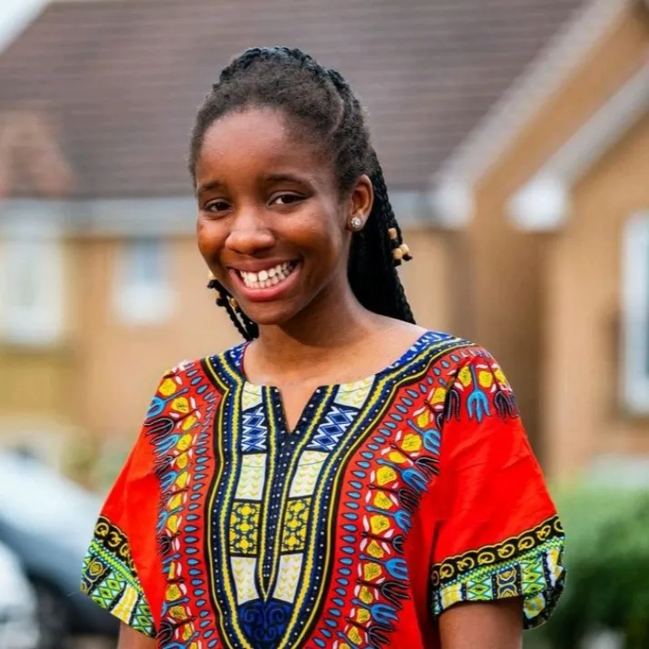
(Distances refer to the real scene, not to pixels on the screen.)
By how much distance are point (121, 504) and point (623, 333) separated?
76.1 ft

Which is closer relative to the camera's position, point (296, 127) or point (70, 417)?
point (296, 127)

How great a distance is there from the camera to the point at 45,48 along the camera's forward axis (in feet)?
110

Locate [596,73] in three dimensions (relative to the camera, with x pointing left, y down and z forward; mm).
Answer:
(-3420, -3157, 29456)

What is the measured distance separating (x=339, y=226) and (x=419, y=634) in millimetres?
624

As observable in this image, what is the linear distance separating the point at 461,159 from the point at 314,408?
25.5 m

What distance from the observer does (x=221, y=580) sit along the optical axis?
3.41 meters

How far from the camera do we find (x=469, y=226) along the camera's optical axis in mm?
28924

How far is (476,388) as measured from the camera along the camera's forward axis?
3.39m

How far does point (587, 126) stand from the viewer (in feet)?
85.2

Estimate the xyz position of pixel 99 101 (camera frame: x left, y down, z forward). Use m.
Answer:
(3.06, -3.04, 31.90)

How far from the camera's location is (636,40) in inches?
1163

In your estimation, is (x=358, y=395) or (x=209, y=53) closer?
(x=358, y=395)

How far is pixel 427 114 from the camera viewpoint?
29.9 m

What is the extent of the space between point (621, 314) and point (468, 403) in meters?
23.4

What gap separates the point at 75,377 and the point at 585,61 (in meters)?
7.85

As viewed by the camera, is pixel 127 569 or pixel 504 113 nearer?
pixel 127 569

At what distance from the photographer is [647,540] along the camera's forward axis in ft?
37.6

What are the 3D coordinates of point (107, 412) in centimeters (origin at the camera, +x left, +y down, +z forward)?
(287, 116, 3099)

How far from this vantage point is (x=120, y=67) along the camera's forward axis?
32542 millimetres

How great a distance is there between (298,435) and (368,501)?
0.68ft
